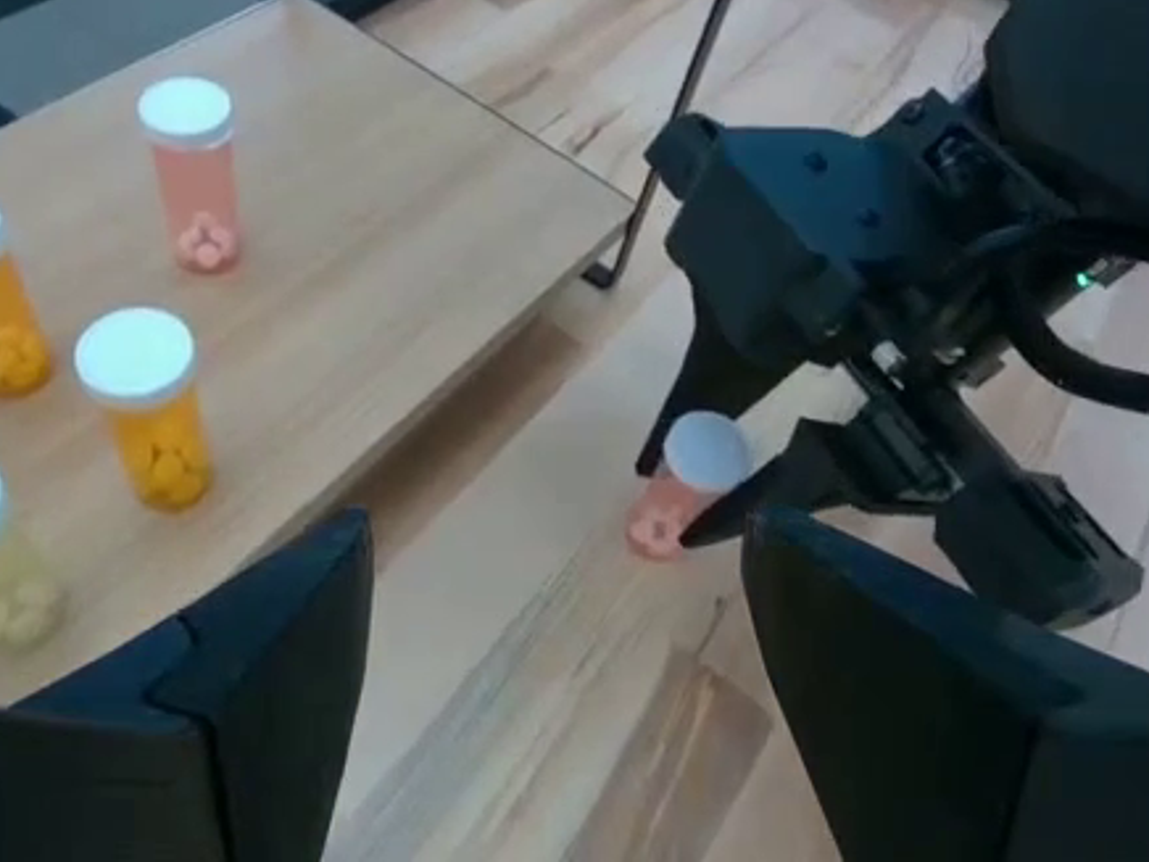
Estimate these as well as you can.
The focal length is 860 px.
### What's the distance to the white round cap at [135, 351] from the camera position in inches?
7.8 inches

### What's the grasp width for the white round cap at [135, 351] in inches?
1.0 inches

